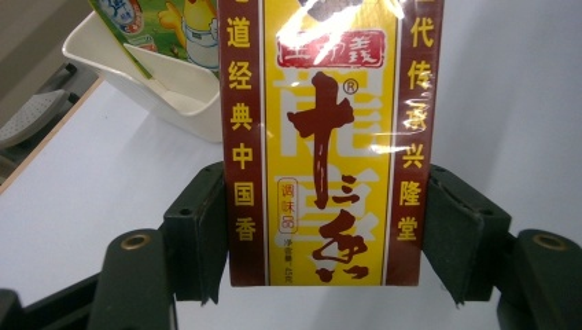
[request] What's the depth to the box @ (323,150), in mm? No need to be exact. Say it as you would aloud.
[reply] seventy-five millimetres
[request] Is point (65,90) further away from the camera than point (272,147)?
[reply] yes
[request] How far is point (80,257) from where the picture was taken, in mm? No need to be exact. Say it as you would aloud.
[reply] two hundred forty-five millimetres
